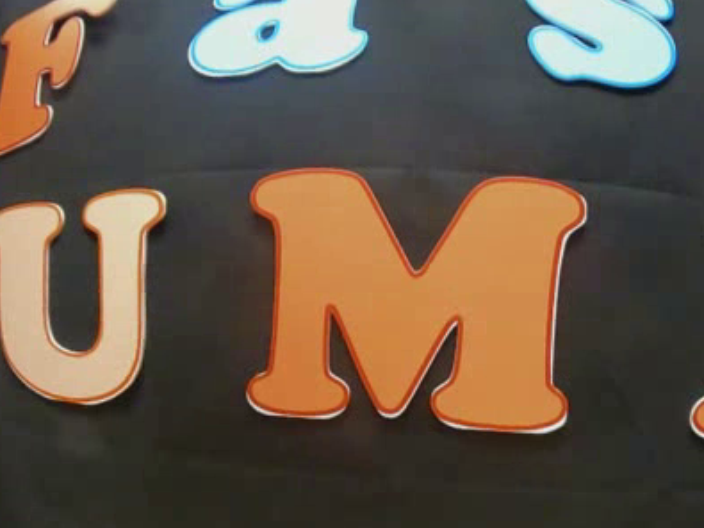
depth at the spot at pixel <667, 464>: 54 centimetres
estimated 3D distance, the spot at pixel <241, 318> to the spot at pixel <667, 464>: 53 centimetres
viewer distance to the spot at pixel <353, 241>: 63 centimetres
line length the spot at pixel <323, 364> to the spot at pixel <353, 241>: 16 centimetres
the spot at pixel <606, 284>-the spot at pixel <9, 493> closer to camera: the spot at pixel <606, 284>
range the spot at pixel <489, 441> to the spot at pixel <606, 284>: 24 centimetres
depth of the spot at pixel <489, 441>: 58 centimetres
